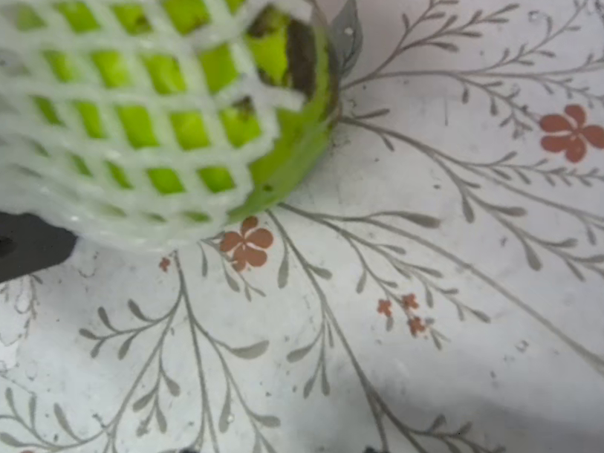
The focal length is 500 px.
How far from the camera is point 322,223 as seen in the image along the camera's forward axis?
14.0cm

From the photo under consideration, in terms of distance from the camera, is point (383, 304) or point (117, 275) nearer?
point (383, 304)

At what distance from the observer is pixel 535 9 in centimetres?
13.6

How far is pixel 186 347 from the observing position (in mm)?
143

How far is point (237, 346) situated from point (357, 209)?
0.048 metres

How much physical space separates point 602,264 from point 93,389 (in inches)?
5.49

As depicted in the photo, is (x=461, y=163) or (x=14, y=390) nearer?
(x=461, y=163)

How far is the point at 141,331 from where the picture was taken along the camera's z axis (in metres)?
0.149

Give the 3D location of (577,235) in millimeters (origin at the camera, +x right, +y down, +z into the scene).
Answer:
(64, 2, 119)

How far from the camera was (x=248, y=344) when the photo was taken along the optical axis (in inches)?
5.41

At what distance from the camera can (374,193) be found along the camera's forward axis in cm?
13.7

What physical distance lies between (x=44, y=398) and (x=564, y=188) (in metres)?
0.158

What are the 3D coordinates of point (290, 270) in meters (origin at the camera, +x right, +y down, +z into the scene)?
(-0.004, 0.011, 0.139)

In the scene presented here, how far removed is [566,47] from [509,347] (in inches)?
2.90

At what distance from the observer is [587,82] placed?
0.417 feet

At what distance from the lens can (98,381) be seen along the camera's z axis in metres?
0.149

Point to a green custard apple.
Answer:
(291,134)
